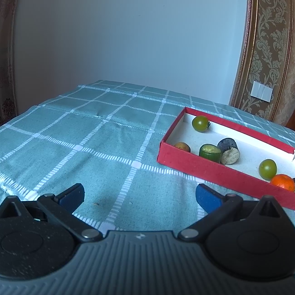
Kindly provide the distance between the red box @ column 217, row 172 and the teal checked tablecloth @ column 77, row 147.
Approx. 20.1 cm
The teal checked tablecloth @ column 77, row 147 — depth?
Approx. 23.8 cm
Find the distance between the red box @ column 217, row 172 and the camera.
Approx. 20.3 cm
Which is closer to where the photo was taken from, the surface at column 187, row 53 or the surface at column 41, row 134?
The surface at column 41, row 134
Please report the distance between the lens and the surface at column 174, row 103.
Approx. 50.0 cm
Quick one: depth of the surface at column 105, row 176?
Approx. 20.0 cm
Find which of the surface at column 268, row 44 and the surface at column 270, row 104 lies farther from the camera.
The surface at column 270, row 104
the depth at the surface at column 141, row 78?
Approx. 80.1 cm
